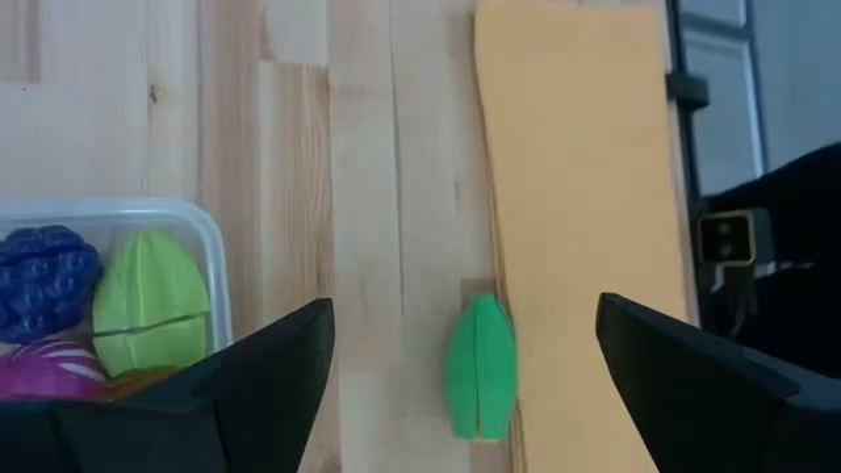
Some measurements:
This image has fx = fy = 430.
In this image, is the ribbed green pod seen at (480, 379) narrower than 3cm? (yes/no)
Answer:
no
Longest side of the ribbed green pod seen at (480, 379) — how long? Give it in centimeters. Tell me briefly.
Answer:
The object referred to as the ribbed green pod seen at (480, 379) is roughly 8.7cm long.
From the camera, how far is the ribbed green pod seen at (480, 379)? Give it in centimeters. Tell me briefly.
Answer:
The range from the camera to the ribbed green pod seen at (480, 379) is 25.5cm.
